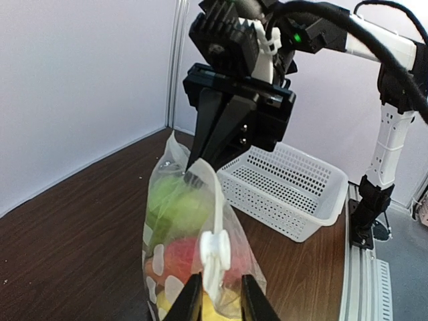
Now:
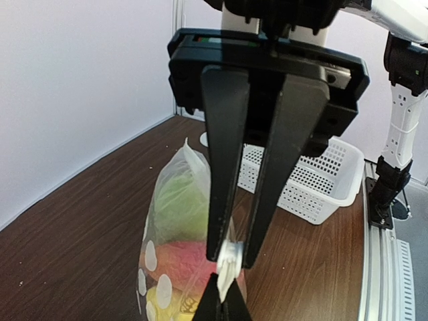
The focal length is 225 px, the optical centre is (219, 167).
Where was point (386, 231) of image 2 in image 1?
[366, 250]
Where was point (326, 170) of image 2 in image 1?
[310, 190]
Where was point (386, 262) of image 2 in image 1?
[365, 280]
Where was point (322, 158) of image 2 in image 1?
[307, 178]
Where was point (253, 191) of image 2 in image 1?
[239, 207]
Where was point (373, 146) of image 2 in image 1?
[359, 169]
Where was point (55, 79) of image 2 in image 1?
[54, 81]
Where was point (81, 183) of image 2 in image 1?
[71, 187]
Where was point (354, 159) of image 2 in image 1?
[338, 181]
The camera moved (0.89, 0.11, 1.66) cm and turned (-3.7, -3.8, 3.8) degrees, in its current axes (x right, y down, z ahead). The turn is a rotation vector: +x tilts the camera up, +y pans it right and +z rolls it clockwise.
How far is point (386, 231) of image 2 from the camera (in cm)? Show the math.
Same point in image 1: (366, 250)
Lens distortion: too large to triangulate
Estimated depth ≈ 41.2 cm
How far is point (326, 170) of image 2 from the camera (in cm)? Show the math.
Same point in image 1: (310, 190)
Lens distortion: too large to triangulate
Estimated depth ≈ 56.8 cm
